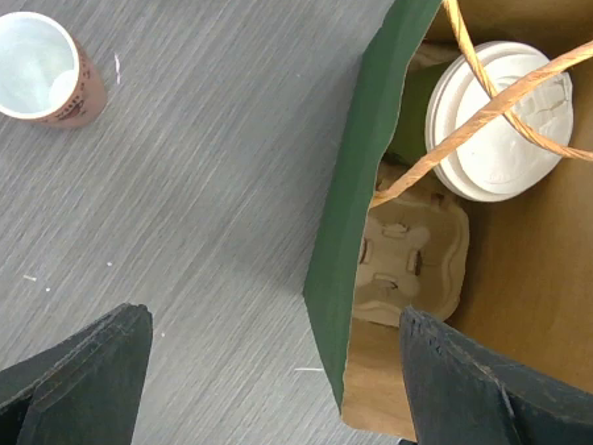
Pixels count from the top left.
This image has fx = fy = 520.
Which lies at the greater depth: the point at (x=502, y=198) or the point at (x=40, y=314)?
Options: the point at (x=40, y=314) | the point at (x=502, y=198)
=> the point at (x=40, y=314)
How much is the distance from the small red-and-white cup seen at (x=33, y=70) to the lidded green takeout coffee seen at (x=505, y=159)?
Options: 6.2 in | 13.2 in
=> 13.2 in
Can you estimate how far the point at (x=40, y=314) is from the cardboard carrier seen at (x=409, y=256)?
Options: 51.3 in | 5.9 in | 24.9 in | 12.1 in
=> 12.1 in
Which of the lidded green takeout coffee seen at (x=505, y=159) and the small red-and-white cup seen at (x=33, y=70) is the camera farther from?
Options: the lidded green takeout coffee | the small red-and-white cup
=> the small red-and-white cup
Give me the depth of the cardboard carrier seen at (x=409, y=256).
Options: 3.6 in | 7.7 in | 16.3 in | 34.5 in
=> 16.3 in
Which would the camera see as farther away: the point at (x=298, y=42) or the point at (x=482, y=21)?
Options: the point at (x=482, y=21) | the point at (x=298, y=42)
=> the point at (x=298, y=42)
